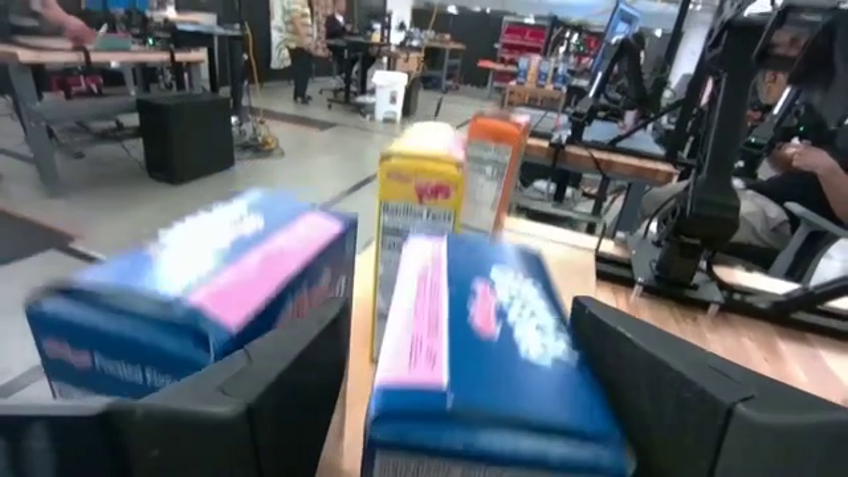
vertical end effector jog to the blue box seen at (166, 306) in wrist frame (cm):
up by 1.6
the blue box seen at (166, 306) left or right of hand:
left
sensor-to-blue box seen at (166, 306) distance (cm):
8.0
